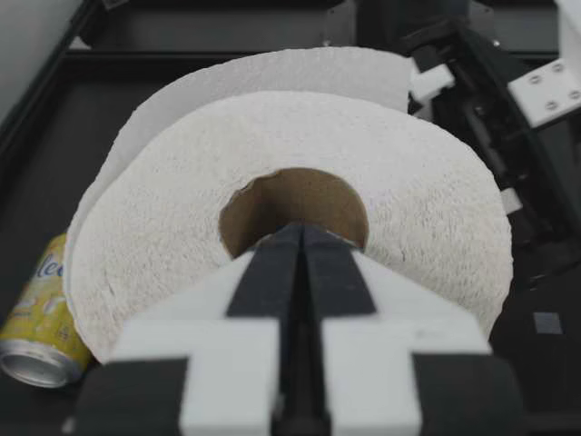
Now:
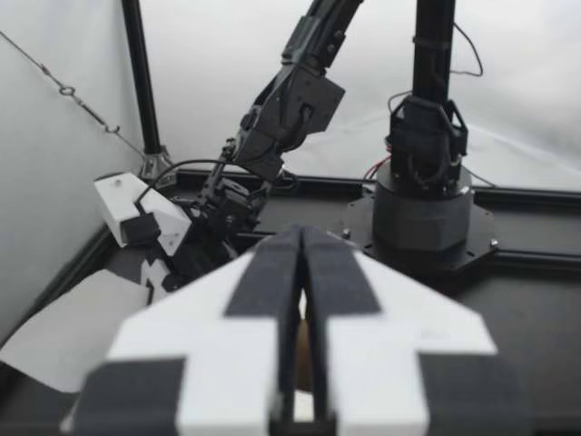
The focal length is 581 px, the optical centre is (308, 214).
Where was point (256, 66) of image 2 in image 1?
out of view
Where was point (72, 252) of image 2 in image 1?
[18, 91]
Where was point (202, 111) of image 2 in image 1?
out of view
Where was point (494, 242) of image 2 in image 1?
[495, 43]
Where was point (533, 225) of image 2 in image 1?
[540, 20]
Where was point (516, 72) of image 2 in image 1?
out of view
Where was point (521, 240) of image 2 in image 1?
[526, 38]
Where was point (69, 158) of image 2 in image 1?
out of view
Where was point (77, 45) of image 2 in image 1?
out of view
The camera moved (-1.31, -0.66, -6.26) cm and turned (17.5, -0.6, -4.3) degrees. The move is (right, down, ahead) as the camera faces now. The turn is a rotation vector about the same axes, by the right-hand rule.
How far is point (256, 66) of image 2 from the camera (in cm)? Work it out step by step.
Same point in image 1: out of view, so can't triangulate
Estimated depth ≈ 79.9 cm
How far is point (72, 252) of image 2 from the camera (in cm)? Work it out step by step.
Same point in image 1: (18, 91)
Lens distortion: small
Corrected for the turn = (18, 91) rotated by (-17.5, 0.6, 4.3) degrees = (35, 250)
Disparity in x = 35 - 72 = -37 px
Pixels from centre = 35 - 308 = -273 px
Depth = (focal length · move right - pixels from centre · move ahead) / disparity = (581 · (-1.31) - (-273) · (-6.26)) / (-37) = (-761.11 - 1708.98) / (-37) = -2470.09 / (-37) = 66.8 cm
